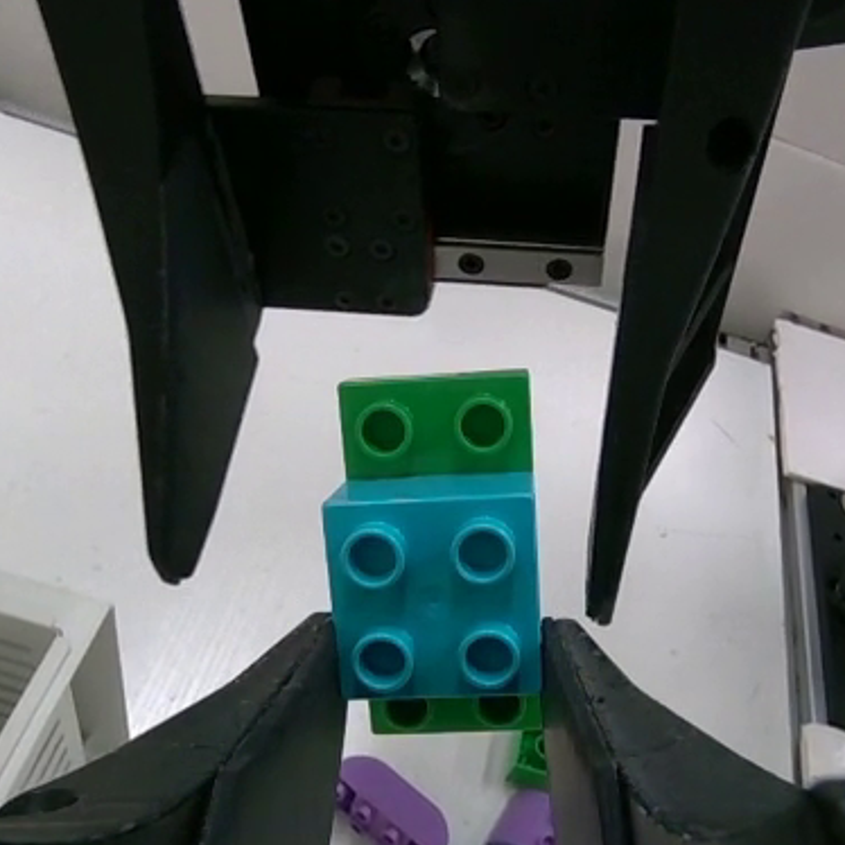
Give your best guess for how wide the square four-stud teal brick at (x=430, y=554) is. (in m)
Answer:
0.031 m
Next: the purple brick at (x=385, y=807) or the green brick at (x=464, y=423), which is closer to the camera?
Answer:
The green brick
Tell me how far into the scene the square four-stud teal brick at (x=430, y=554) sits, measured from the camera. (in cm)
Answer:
13.3 cm
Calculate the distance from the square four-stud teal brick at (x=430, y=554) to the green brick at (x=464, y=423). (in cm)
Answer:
2.6 cm
